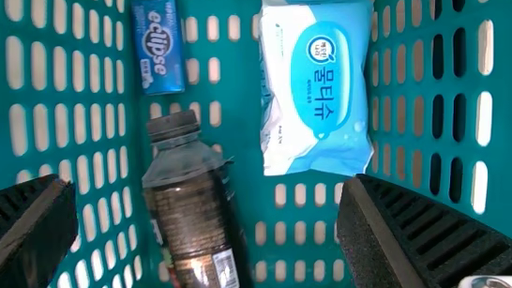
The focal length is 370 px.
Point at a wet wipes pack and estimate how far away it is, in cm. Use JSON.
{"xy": [319, 79], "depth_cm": 26.5}
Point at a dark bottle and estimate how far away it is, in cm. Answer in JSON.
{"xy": [200, 224], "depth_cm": 26.9}
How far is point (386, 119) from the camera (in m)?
0.267
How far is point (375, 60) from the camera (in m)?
0.281
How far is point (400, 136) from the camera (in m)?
0.250
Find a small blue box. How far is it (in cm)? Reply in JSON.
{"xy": [158, 46], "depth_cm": 29.8}
